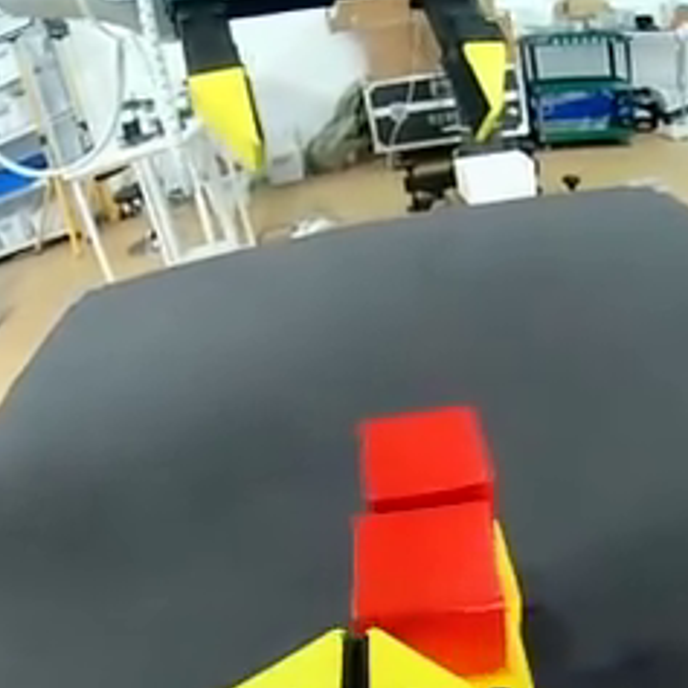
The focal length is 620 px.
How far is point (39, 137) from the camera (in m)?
3.459
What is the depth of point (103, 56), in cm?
336.9
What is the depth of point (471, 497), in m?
0.140
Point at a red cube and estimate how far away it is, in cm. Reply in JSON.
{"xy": [422, 457], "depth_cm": 15.0}
